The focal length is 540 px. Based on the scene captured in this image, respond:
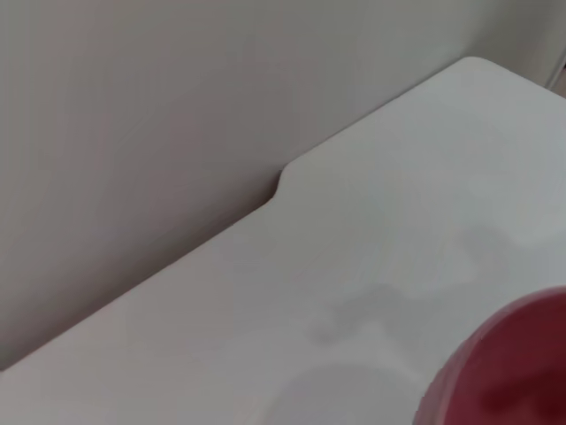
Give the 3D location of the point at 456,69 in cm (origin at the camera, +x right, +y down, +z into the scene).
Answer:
(21.9, -17.8, 66.3)

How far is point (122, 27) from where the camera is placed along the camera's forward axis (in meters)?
0.28

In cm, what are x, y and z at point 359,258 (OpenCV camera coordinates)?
(6.4, 3.4, 41.7)

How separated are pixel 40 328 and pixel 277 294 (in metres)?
0.16

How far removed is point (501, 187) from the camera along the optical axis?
0.51 m

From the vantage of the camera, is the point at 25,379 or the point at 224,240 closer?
the point at 25,379

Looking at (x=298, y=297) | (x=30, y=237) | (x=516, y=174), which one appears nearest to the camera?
(x=30, y=237)

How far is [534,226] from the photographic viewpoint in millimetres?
472

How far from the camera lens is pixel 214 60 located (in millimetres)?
341

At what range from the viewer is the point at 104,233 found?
1.167ft

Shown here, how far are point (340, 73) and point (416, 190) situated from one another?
0.407 ft

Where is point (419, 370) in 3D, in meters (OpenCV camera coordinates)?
(0.093, 0.102, 0.354)

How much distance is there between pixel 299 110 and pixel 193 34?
0.15m

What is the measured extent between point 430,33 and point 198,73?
0.33 meters

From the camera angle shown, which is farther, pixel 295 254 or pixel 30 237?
pixel 295 254

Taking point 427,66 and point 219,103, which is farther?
point 427,66

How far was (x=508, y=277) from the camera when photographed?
0.42 m

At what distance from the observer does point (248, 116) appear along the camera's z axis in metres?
0.40

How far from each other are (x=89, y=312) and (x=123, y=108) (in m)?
0.16

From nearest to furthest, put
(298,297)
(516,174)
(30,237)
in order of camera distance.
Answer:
(30,237), (298,297), (516,174)

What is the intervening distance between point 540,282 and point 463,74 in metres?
0.32

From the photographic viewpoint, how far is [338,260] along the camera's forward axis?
413 millimetres

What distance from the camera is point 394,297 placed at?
0.40 m
